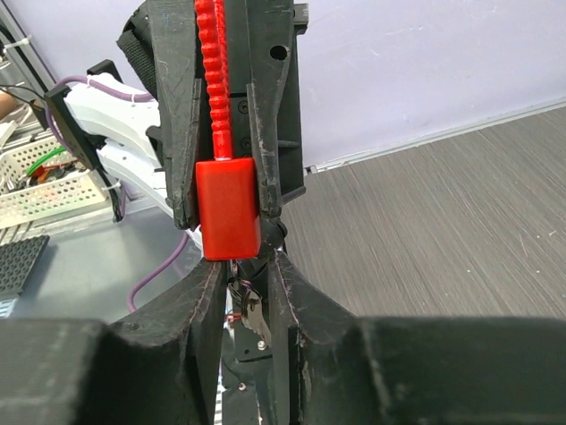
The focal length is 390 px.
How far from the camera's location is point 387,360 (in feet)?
0.11

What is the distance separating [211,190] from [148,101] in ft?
1.03

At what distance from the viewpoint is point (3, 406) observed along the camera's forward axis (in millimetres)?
28

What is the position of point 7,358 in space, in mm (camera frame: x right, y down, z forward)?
(-23, 12, 31)

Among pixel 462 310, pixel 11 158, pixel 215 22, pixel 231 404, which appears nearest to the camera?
pixel 215 22

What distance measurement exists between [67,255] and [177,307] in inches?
27.82

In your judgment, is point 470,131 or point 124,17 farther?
point 470,131

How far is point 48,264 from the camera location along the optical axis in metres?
0.68

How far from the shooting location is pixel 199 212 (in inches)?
4.66

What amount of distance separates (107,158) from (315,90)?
37.9 cm

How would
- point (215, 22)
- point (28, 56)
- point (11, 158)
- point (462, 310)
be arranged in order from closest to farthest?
point (215, 22), point (462, 310), point (28, 56), point (11, 158)

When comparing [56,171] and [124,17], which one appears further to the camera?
[56,171]

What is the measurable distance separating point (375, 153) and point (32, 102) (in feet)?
1.94

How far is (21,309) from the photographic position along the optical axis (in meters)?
0.61

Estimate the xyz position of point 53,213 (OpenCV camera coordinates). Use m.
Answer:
(-0.492, 0.002, 0.789)

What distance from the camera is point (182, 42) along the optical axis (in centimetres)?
16.0

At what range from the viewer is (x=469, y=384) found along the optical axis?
0.107ft

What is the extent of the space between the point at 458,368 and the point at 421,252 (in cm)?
52.6

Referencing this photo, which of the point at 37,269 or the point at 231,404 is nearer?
the point at 231,404

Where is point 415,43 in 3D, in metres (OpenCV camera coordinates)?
(0.220, -0.282, 0.660)

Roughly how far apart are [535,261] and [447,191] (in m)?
0.16

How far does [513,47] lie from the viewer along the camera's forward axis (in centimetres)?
69.3

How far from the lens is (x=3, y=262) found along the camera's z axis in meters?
0.67
